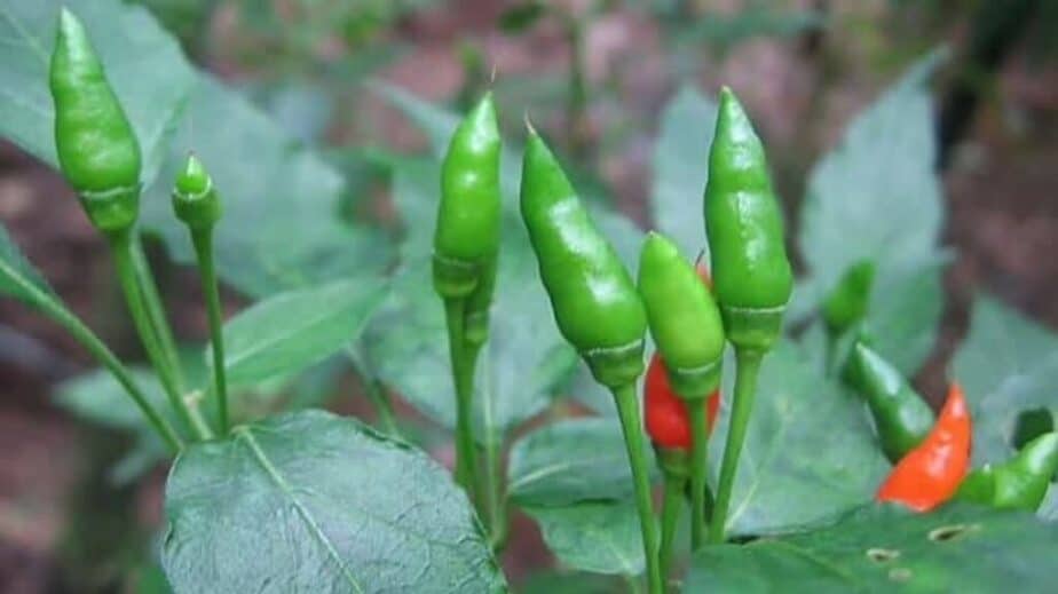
Q: From where this photo was taken, how far away is the large green leaf @ column 882, row 218, in centimeters? A rough figure will do. Digits only.
A: 46
Q: From where this photo was taken, how far away is the surface at column 368, row 503, in centimeters? A rough figure will do. Digits only.
A: 31
Q: From where this photo was taken, how far away is the curved chili pepper @ column 744, row 234, in centimeters? A rough figure will do. Digits only.
A: 30
Q: From where this photo was taken, how far away is the ripening chili pepper @ column 581, row 271, in centimeters? A rough figure will do. Digits only.
A: 30
Q: From where this photo was taken, how far away is the chili pepper stem @ column 145, row 323, in centimeters? A rough figure will do. Digits only.
A: 32
Q: From where this photo was taken, how far away is the red chili pepper @ column 933, row 460, in centimeters? A rough figure will do. Digits only.
A: 32
